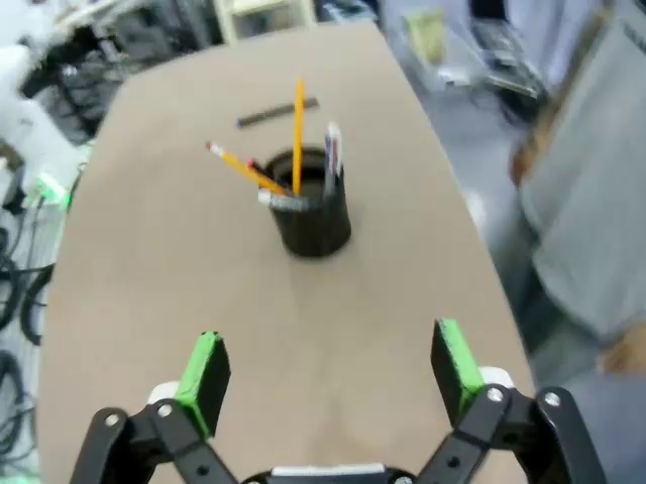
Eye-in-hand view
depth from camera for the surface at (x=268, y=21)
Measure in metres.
2.207 metres
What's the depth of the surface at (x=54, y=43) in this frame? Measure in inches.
65.5 inches
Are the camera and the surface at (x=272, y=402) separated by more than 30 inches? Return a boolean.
false
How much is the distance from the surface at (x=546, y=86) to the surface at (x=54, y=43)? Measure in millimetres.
3032 millimetres
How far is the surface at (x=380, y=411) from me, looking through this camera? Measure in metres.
0.315 metres
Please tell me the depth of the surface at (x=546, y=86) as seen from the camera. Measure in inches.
62.3 inches
